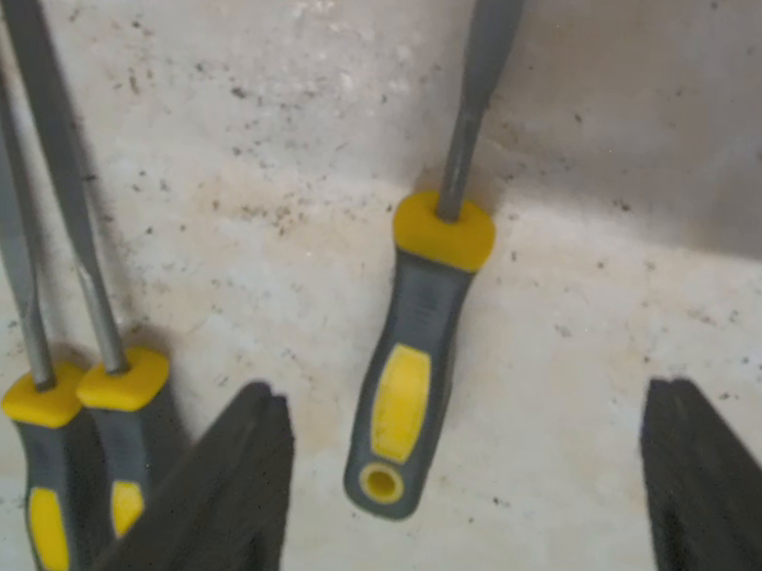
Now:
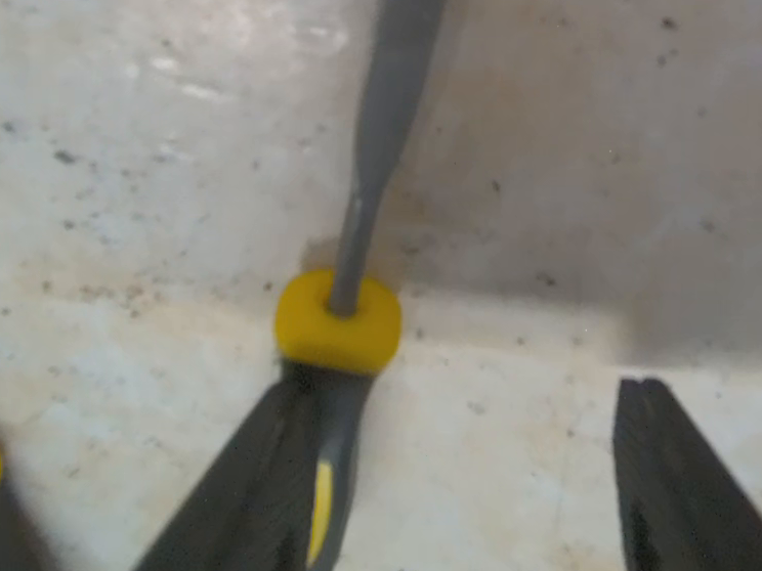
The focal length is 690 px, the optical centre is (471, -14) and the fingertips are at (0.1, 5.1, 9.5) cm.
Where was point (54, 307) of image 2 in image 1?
[220, 224]
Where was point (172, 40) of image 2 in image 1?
out of view
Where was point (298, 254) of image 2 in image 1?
[414, 179]
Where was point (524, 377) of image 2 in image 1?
[605, 301]
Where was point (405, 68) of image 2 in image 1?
[504, 5]
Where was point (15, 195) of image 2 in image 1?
[199, 126]
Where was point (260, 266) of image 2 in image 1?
[384, 190]
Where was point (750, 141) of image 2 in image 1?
out of view
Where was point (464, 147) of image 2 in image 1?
[551, 83]
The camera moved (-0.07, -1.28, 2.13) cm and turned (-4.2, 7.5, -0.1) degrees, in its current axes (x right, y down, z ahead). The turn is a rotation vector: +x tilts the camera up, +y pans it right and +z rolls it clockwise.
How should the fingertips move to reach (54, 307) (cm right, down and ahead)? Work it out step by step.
In image 1: (220, 224)
Lens distortion: small
Without the rotation = (220, 224) rotated by (4.2, -7.5, 0.1) degrees = (119, 180)
Parallax in y = 180 - 307 = -127 px
Pixels from centre = 180 - (-14) = 194 px
Depth = (focal length * move down - pixels from centre * move ahead) / parallax = (690 * (-1.28) - 194 * 2.13) / (-127) = (-883.2 - 413.22) / (-127) = -1296.42 / (-127) = 10.2 cm
Right of the camera: about -6.2 cm
Down from the camera: about 4.4 cm
From the fingertips = (right, down, depth) - fingertips = (-6.2, 4.4, 10.2) - (0.1, 5.1, 9.5) = (-6.3, -0.7, 0.7) cm
Would closing now pinch that exact spot? no
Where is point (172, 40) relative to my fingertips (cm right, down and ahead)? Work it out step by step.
In image 1: out of view, so can't triangulate
Depth: about 8.3 cm
Right of the camera = (x - centre x) * depth / focal length = (172 - 471) * 8.3 / 690 = -3.6 cm
Down from the camera = (y - centre y) * depth / focal length = (40 - (-14)) * 8.3 / 690 = 0.6 cm
From the fingertips = (right, down, depth) - fingertips = (-3.6, 0.6, 8.3) - (0.1, 5.1, 9.5) = (-3.7, -4.5, -1.2) cm
Would closing now pinch that exact spot? no
